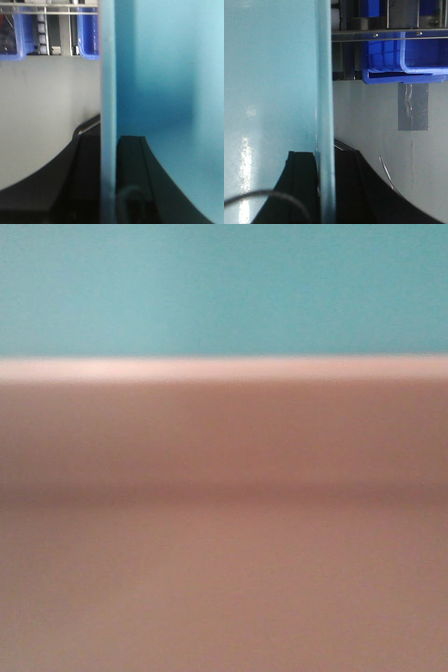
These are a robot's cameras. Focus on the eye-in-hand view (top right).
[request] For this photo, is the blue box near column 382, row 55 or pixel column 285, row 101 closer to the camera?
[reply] Pixel column 285, row 101
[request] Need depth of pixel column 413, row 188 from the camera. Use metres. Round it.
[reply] 1.03 m
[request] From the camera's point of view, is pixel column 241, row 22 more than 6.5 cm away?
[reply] Yes
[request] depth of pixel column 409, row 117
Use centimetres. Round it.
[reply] 105 cm
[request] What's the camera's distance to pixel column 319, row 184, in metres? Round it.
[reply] 0.09 m
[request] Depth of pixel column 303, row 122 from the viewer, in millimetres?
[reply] 188 mm
